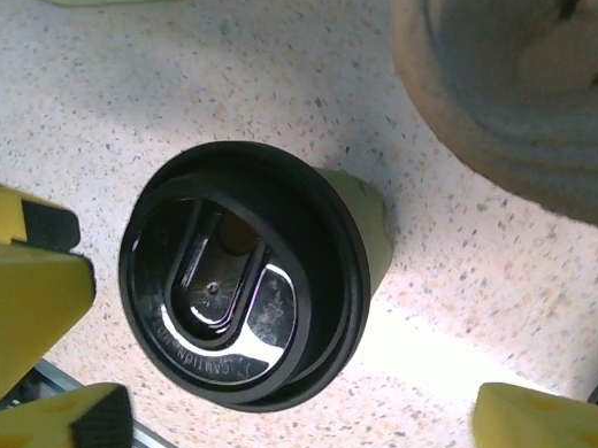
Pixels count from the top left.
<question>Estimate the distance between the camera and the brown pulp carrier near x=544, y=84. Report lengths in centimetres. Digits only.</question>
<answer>11.5</answer>
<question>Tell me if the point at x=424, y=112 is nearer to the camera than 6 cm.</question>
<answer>no</answer>
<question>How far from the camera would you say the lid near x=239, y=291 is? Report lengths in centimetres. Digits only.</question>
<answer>13.0</answer>
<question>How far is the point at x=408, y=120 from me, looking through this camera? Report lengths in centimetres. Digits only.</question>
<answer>22.1</answer>
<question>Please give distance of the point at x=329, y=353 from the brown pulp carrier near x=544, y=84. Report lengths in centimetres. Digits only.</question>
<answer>9.2</answer>
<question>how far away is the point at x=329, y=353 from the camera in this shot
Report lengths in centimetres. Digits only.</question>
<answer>13.1</answer>
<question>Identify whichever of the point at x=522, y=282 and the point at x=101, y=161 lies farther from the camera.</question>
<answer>point at x=101, y=161</answer>
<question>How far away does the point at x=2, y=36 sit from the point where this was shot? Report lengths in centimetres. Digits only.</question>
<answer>33.5</answer>
